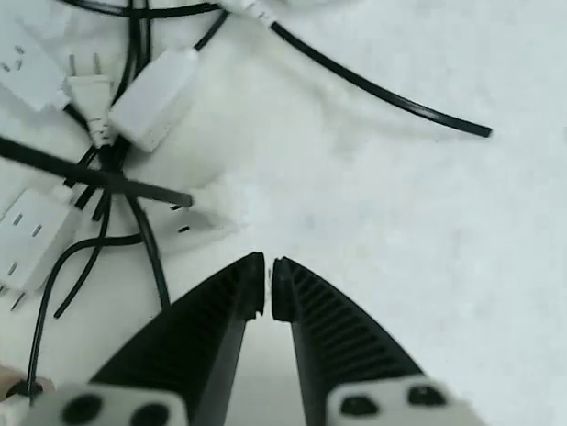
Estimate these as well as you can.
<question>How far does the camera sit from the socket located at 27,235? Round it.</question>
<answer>Maybe 8 inches.</answer>
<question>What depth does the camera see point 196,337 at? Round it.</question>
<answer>The camera is 4 inches from point 196,337.</answer>
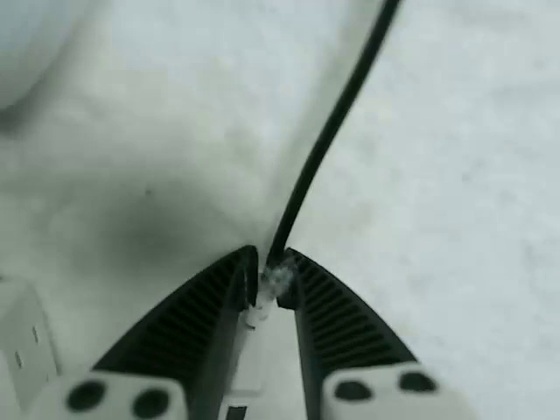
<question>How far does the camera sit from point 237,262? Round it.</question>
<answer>Maybe 5 inches.</answer>
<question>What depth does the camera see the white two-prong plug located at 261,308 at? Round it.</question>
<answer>The camera is 5 inches from the white two-prong plug located at 261,308.</answer>
